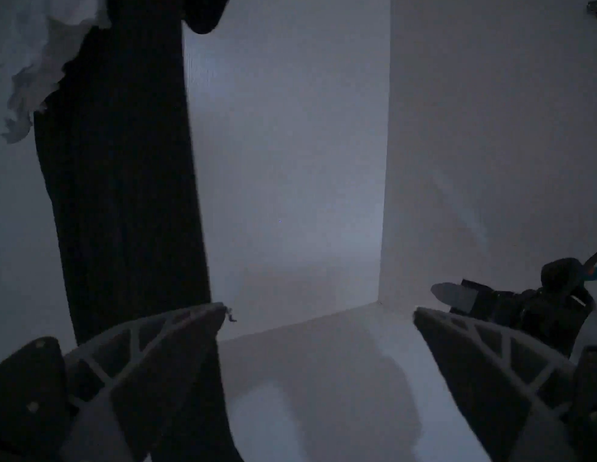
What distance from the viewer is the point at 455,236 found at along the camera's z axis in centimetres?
56.6

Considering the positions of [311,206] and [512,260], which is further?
[311,206]

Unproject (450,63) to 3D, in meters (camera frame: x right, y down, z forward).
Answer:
(0.295, -0.330, 0.519)

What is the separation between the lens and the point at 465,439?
0.38 m

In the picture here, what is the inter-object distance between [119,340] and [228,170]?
0.52 metres

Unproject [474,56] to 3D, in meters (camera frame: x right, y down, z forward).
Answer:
(0.319, -0.319, 0.470)

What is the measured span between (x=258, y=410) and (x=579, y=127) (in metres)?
0.66

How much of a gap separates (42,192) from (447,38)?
795 mm

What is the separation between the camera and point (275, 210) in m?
0.63

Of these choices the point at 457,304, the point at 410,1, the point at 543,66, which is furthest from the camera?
the point at 410,1

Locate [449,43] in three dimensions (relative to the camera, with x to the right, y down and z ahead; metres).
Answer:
(0.294, -0.370, 0.511)

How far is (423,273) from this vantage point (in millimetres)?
657

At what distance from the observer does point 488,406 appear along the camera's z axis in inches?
2.55

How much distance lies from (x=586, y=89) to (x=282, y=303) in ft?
2.26

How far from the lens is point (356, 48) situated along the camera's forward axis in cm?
61.9

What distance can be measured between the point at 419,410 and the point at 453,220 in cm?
35.9

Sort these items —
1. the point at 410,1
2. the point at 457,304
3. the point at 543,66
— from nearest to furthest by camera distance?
the point at 457,304 → the point at 543,66 → the point at 410,1

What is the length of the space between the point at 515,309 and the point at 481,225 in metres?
0.30

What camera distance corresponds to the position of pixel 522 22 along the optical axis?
14.75 inches

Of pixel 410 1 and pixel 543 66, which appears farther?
pixel 410 1

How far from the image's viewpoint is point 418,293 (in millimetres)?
674

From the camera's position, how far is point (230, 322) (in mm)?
650
